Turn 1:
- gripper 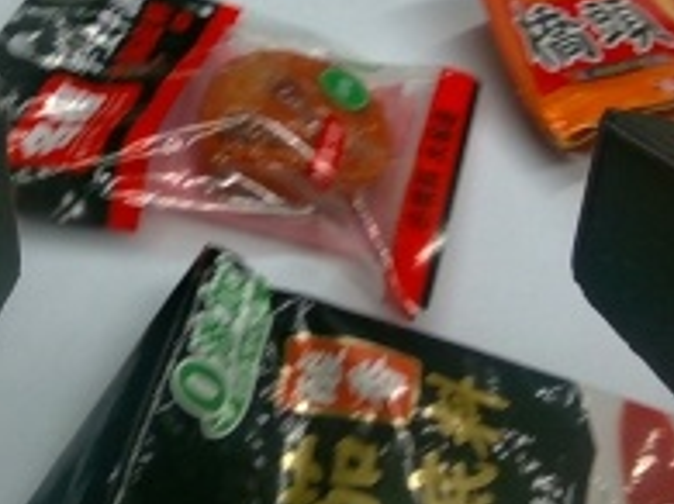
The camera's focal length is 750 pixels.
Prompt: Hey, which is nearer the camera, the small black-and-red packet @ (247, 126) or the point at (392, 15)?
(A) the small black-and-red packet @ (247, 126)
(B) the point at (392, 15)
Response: (A) the small black-and-red packet @ (247, 126)

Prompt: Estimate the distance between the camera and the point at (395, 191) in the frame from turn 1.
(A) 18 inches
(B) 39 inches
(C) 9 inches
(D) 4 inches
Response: (C) 9 inches

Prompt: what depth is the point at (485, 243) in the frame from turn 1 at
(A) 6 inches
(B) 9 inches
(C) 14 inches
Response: (B) 9 inches

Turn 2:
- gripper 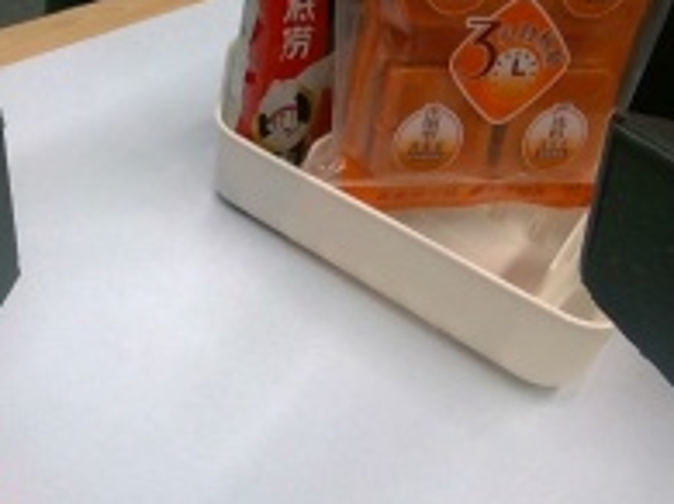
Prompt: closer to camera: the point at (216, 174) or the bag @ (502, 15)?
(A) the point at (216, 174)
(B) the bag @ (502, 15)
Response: (B) the bag @ (502, 15)

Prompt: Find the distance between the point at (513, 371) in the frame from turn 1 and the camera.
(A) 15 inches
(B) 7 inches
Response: (B) 7 inches

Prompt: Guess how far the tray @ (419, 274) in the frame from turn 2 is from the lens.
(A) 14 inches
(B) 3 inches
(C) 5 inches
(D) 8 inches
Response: (A) 14 inches

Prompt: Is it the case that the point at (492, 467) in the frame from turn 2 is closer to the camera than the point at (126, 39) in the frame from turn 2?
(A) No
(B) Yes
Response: (B) Yes

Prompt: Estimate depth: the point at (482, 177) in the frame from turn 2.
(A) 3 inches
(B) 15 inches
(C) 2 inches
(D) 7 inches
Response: (B) 15 inches

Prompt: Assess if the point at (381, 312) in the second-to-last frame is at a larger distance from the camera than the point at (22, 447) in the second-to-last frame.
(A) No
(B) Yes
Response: (B) Yes

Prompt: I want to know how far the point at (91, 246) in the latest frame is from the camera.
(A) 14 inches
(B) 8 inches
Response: (A) 14 inches

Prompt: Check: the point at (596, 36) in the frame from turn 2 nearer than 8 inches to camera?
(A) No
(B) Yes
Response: (A) No

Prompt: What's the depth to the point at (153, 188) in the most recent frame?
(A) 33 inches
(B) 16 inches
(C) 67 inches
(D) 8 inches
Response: (B) 16 inches

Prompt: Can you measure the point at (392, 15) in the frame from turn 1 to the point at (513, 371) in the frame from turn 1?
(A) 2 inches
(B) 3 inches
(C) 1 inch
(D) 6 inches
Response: (D) 6 inches

